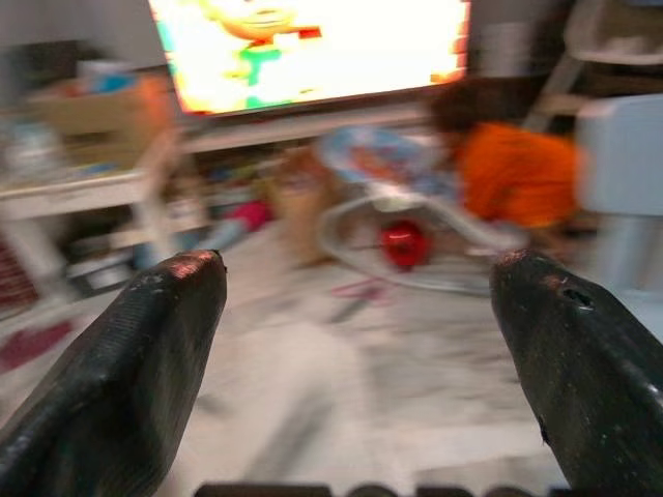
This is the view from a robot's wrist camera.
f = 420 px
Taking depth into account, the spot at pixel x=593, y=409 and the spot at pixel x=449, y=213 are 1052 mm apart.
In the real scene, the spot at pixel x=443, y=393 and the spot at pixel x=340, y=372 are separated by 249 mm, point to point.
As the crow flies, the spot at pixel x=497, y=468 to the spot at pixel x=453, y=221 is 570 mm.
